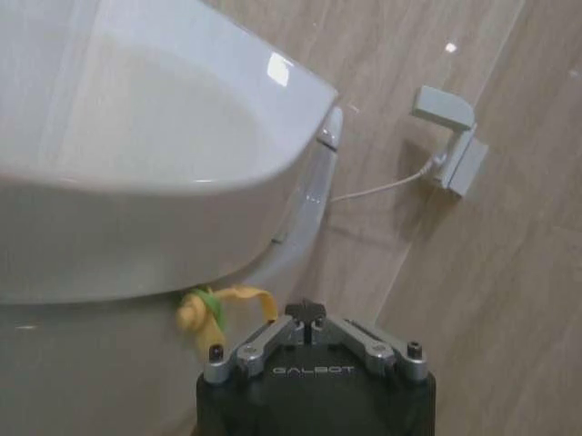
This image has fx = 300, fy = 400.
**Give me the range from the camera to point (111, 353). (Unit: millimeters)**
~154mm.

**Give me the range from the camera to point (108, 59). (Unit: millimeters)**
~219mm.

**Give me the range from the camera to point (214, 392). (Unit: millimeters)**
~121mm.

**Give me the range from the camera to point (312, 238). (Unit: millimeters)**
~515mm.

